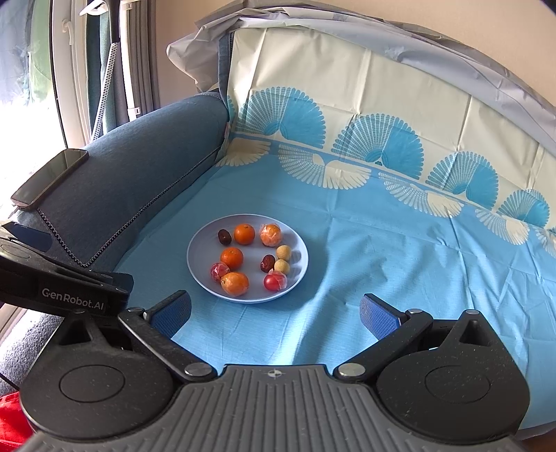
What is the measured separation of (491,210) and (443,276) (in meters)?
0.43

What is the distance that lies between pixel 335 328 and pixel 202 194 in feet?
1.24

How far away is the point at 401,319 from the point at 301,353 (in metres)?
0.24

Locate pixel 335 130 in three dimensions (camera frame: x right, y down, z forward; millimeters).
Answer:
(159, -278, 653)

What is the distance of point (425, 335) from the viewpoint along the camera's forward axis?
7.7 centimetres

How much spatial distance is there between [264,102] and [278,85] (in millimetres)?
62

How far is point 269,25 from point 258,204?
506 millimetres

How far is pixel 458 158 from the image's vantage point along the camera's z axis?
22.83 inches

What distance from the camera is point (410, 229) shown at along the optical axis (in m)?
0.51

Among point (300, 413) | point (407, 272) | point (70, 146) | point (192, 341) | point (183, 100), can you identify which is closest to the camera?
point (300, 413)

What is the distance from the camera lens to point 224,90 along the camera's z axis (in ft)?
2.21

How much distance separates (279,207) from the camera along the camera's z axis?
535 mm

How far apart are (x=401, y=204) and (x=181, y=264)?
50.5cm

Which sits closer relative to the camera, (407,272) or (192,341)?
(192,341)

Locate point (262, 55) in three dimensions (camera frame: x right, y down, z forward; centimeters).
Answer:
(-3.9, -49.2, 59.9)

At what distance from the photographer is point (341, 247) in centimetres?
46.1

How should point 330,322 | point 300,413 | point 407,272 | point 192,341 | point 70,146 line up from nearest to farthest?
1. point 300,413
2. point 192,341
3. point 330,322
4. point 407,272
5. point 70,146

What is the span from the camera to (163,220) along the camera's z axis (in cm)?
45.9

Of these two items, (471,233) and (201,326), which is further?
(471,233)

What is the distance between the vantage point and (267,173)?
63.5cm

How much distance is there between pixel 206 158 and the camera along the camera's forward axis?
626 mm

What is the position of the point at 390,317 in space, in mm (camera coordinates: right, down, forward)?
(47, 35, 96)

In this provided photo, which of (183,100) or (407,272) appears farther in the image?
(183,100)
